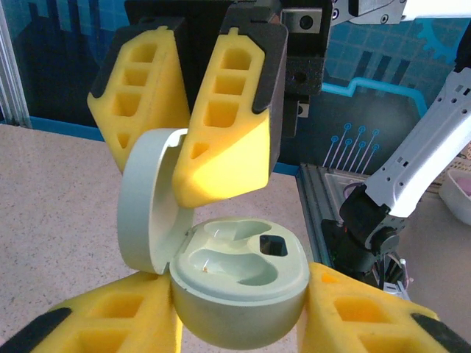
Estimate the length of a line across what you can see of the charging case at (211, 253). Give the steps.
Physical size ≈ 5.6 cm
Edge pixels: (125, 168), (290, 330)
Size in the image = √((290 - 125)² + (330 - 168)²) = 231 px
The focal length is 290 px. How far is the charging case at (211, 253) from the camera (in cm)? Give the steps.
Depth = focal length × physical size / size in the image = 290 × 5.6 / 231 = 7.0 cm
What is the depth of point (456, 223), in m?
0.680
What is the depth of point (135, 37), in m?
0.111
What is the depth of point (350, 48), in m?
0.592
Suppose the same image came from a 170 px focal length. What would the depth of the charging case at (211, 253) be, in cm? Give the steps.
Depth = focal length × physical size / size in the image = 170 × 5.6 / 231 = 4.1 cm
